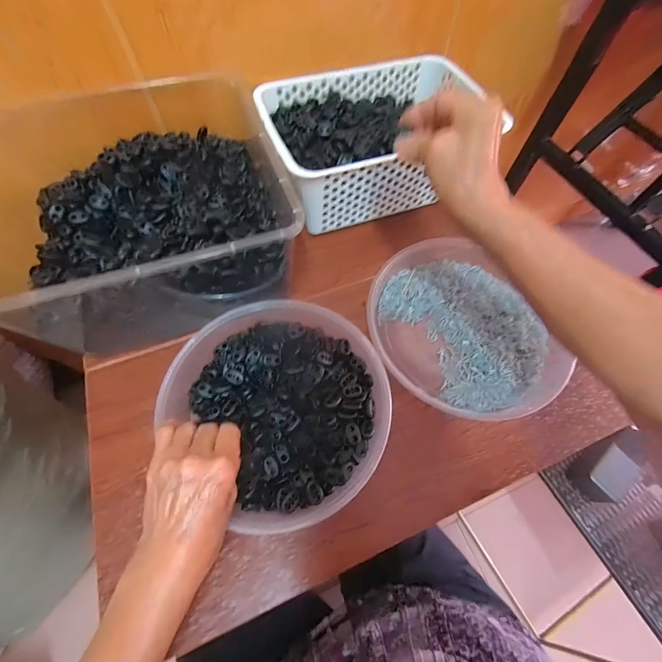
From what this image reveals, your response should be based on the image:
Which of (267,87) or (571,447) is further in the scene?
(267,87)

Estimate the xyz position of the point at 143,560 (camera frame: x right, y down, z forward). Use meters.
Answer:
(-0.130, 0.159, 0.220)

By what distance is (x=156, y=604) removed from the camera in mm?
207

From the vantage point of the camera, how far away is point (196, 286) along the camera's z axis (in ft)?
1.066

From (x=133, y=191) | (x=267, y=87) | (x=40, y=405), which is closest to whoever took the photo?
(x=133, y=191)

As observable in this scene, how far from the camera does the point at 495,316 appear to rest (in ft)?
1.326

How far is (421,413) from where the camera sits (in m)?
0.367

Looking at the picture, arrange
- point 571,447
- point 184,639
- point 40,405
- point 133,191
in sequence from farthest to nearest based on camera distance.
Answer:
point 40,405
point 133,191
point 571,447
point 184,639

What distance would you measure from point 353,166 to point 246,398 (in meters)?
0.295

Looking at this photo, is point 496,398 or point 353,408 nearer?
point 353,408

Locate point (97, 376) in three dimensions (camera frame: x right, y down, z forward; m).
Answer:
(-0.262, 0.051, 0.357)

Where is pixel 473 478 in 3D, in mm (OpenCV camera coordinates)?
(150, 155, 334)

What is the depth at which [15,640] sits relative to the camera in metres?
0.646

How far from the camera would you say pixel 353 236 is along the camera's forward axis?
0.484 meters

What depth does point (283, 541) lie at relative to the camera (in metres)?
0.309

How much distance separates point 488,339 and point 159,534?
378 mm

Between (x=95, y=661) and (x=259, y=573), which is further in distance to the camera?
(x=259, y=573)

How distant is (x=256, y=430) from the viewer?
1.062 feet

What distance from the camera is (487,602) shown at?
14.09 inches

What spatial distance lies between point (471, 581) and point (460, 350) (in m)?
0.272

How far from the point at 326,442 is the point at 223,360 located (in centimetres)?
14.4

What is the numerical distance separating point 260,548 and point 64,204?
43.6 centimetres

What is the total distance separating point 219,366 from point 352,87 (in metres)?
0.458
